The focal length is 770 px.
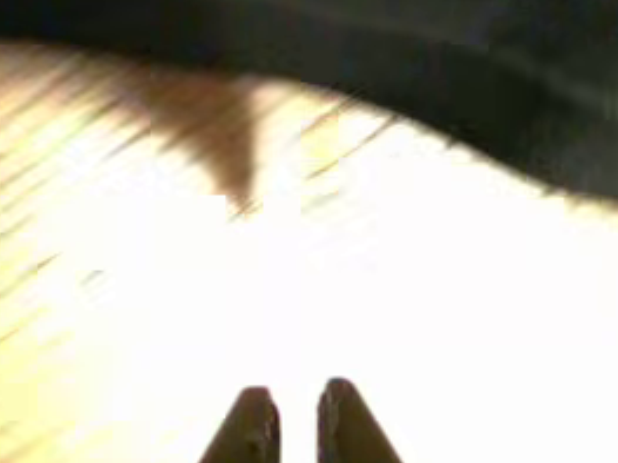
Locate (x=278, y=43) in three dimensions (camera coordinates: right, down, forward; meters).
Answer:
(-0.004, -0.024, 0.095)

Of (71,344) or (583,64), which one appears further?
(71,344)

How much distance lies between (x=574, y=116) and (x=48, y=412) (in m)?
0.096

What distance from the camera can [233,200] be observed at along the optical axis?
11.1 cm

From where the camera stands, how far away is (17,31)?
0.298 ft

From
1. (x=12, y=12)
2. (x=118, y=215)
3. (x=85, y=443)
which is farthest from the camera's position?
(x=85, y=443)

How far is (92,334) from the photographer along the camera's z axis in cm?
12.2

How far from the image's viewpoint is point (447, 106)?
0.103m

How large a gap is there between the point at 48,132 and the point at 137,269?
2.5 cm

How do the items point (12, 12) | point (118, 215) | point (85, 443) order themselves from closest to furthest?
point (12, 12) < point (118, 215) < point (85, 443)

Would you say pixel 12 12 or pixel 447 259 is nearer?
pixel 12 12

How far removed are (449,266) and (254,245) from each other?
31mm

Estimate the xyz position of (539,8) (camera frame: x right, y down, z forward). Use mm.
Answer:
(28, -28, 93)

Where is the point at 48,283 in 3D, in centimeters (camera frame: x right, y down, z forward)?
(-3.9, 0.8, 11.5)

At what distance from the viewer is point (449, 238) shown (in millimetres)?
119

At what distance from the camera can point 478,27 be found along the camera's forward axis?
0.312 ft

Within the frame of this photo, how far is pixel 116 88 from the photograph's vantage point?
3.89 inches

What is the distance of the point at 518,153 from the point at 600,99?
0.013 meters

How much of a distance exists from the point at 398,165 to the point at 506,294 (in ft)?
0.105

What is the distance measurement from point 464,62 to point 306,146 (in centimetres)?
2.4

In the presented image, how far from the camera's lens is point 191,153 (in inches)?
4.16

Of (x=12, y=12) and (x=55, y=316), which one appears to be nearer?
(x=12, y=12)

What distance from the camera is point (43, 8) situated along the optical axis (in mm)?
89
